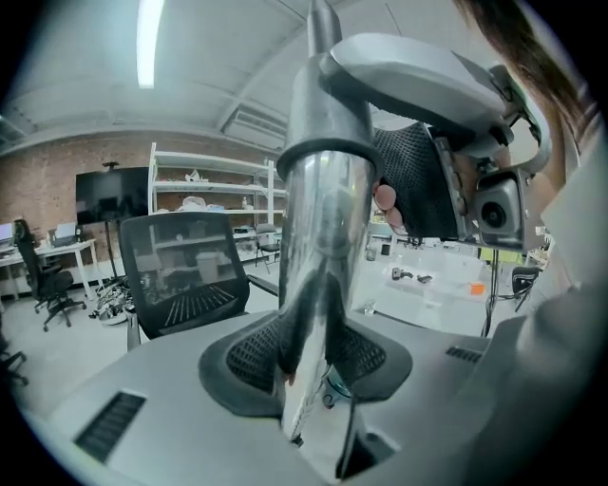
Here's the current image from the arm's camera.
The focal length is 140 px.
- true distance the spot at (273, 282) to the spot at (249, 131): 3.0 meters
- the spot at (273, 282) camera range: 2.1 meters
- line length the spot at (365, 299) to the spot at (248, 144): 3.8 meters
- the spot at (365, 299) observed depth: 1.7 meters
- line length the spot at (226, 204) to the spot at (254, 109): 2.0 meters
- far object the spot at (248, 144) vs the spot at (249, 131): The spot at (248, 144)
- lens-to-spot at (272, 196) distance: 2.9 meters
